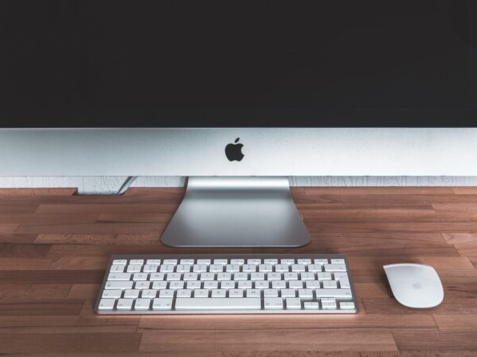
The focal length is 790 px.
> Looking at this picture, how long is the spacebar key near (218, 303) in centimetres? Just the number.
8.9
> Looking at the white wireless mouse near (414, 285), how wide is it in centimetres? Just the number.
5.0
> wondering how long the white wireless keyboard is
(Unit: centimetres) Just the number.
27.0
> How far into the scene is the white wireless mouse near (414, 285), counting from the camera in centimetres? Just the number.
86.0
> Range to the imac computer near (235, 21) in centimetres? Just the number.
100.5
